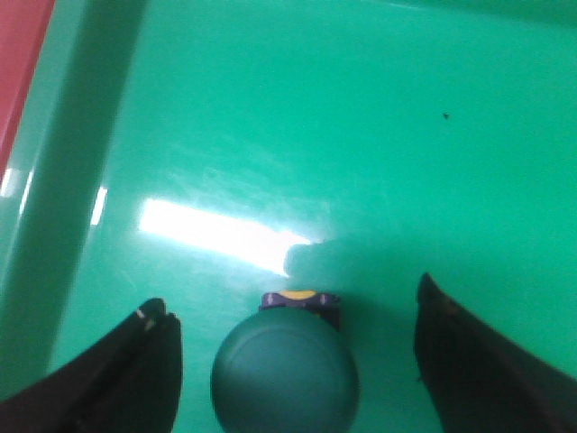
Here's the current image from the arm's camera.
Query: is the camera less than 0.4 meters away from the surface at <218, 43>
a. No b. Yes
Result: b
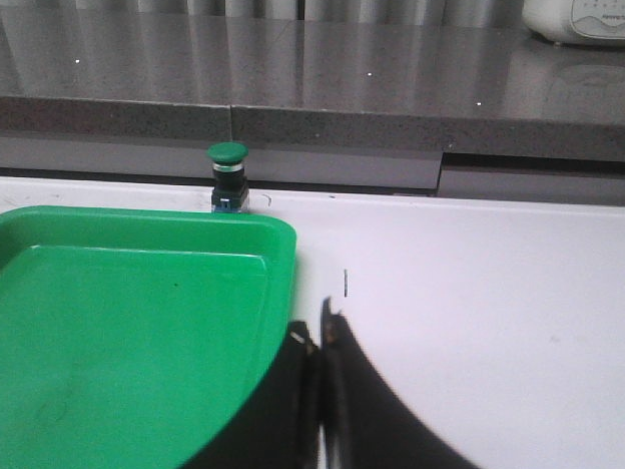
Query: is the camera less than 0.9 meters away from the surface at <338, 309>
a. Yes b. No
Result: a
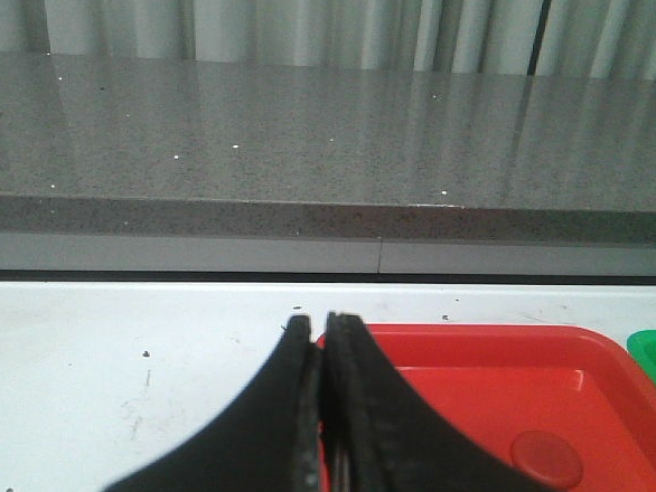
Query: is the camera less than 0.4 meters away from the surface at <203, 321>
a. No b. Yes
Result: a
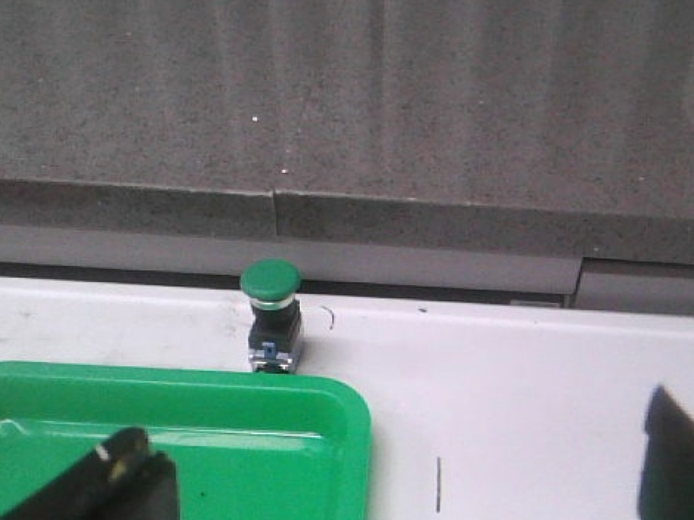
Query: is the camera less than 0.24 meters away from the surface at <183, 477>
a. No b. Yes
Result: a
